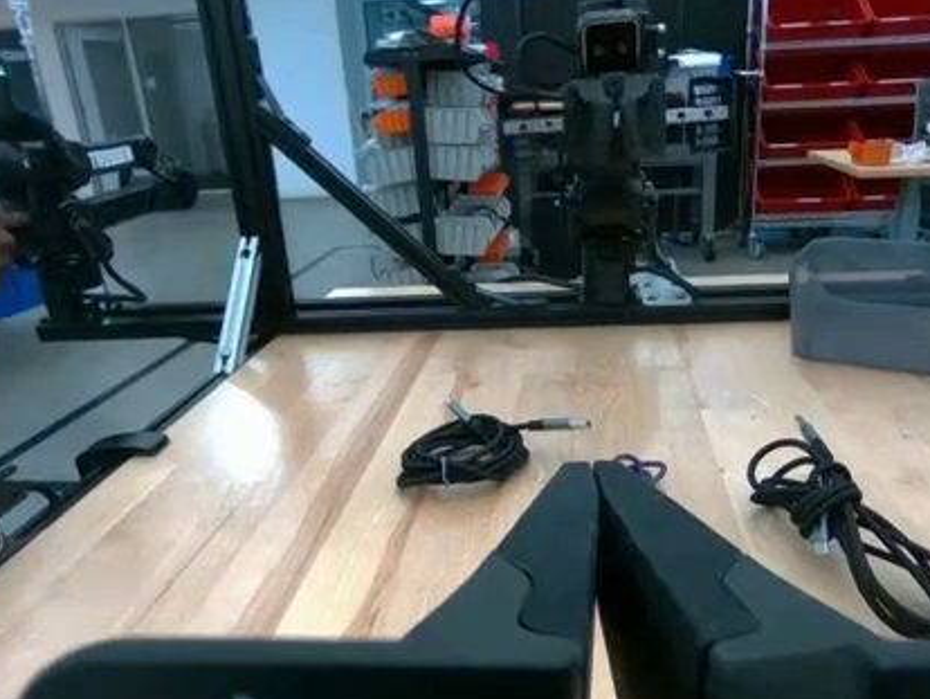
- please estimate depth for the tighter black coil @ (463, 450)
- 46.1 centimetres.
- Relative to the gripper, how far over to the left or right is the tighter black coil @ (463, 450)?
- 4.6 centimetres left.
